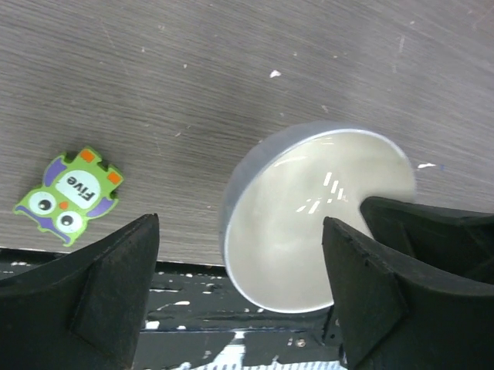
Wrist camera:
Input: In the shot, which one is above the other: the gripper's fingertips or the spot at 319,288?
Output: The gripper's fingertips.
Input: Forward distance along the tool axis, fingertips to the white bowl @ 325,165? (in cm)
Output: Roughly 6.5 cm.
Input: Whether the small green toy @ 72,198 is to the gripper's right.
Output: No.
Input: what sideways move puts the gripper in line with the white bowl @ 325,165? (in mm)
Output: Right: 54 mm.
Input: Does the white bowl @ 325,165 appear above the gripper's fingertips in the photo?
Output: Yes.
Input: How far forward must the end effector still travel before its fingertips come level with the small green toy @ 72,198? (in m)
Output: Roughly 0.071 m.
